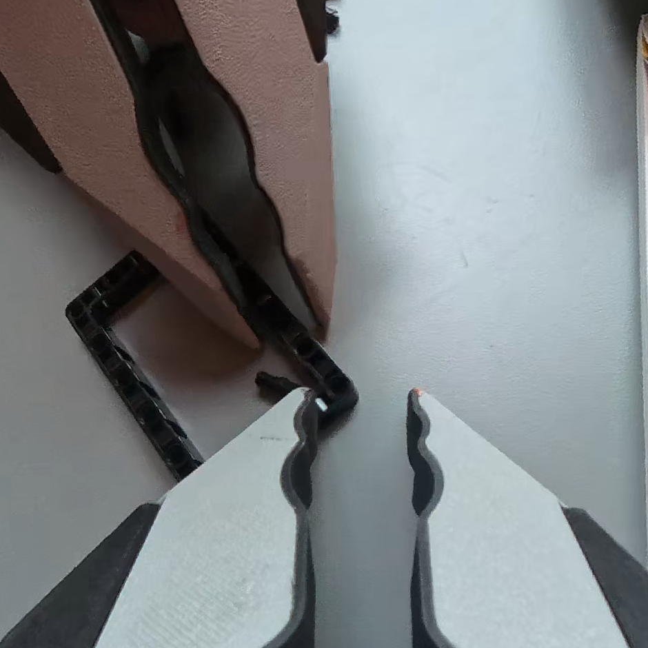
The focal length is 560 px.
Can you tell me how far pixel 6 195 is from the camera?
0.23m

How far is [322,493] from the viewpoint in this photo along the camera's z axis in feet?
0.48

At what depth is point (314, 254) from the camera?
0.512 feet

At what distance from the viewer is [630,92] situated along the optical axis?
0.584 feet

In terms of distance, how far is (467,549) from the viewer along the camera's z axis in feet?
0.26

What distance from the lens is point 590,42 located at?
190mm

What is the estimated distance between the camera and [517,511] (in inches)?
3.40

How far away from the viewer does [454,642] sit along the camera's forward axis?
6.2 cm

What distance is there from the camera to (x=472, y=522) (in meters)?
0.08
